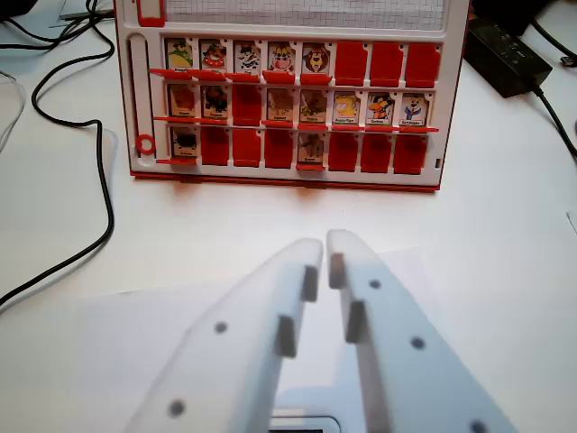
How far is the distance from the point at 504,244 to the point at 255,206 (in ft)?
0.762

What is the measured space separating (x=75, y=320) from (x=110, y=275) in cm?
4.1

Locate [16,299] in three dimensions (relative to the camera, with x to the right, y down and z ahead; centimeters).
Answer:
(-23.0, 7.7, 25.9)

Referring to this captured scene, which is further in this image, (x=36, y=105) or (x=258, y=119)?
(x=36, y=105)

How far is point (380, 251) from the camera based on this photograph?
11.14 inches

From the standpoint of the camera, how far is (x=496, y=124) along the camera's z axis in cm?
35.8

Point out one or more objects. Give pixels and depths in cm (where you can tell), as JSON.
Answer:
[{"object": "black power adapter", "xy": [508, 56], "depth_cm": 36.8}, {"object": "red-and-white flap board", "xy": [287, 177], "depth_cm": 30.9}, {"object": "red ring knob", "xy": [145, 144]}]

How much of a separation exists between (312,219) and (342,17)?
0.179 metres

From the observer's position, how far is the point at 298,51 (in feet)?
0.907

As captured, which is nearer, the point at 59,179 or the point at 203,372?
the point at 203,372

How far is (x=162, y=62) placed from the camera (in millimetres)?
284

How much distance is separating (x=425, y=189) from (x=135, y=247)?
0.920ft

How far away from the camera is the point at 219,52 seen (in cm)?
28.0

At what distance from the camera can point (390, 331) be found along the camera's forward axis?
64 mm

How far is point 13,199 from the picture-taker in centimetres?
30.8

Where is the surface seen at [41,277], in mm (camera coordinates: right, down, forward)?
(-210, 59, 261)

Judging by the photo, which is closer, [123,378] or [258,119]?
[123,378]

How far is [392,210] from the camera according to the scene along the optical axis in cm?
30.3
